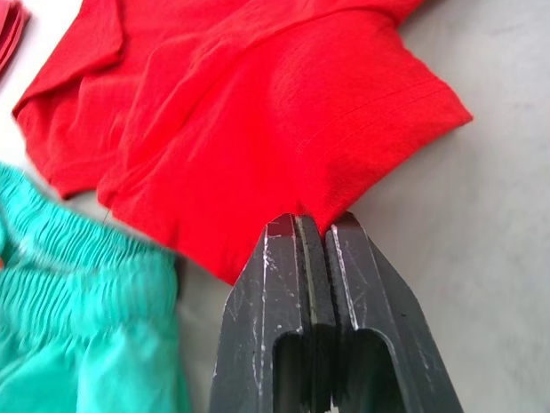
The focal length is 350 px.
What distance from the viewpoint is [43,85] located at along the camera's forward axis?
0.26 meters

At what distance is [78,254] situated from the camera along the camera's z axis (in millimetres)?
167

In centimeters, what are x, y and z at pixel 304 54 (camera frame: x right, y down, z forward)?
(1.0, -5.3, 12.1)

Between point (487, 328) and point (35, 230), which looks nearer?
point (487, 328)

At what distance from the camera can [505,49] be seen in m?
0.12

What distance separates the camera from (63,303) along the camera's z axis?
0.498ft

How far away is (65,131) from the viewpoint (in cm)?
23.4

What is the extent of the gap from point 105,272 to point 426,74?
0.432ft

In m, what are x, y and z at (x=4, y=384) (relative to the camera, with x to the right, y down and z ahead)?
(-0.105, 0.069, 0.135)

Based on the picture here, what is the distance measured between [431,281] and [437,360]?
5.7cm

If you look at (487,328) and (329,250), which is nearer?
(329,250)

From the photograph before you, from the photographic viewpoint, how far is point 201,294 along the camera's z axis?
0.14 meters

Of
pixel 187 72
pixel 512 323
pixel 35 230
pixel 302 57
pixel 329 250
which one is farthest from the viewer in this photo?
pixel 35 230

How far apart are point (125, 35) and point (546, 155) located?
267mm

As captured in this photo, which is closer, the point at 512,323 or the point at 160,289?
the point at 512,323

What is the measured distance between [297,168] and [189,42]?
0.10 meters

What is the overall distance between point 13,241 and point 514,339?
238 millimetres

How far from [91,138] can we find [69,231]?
0.235 ft

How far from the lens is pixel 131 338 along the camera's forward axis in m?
0.11

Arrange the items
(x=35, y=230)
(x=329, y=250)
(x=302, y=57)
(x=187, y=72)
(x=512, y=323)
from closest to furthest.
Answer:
(x=329, y=250) → (x=512, y=323) → (x=302, y=57) → (x=187, y=72) → (x=35, y=230)

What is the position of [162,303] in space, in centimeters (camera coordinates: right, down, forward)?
(-4.1, 3.5, 12.8)

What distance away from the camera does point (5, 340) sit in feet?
0.50

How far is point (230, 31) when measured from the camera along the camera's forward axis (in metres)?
0.15
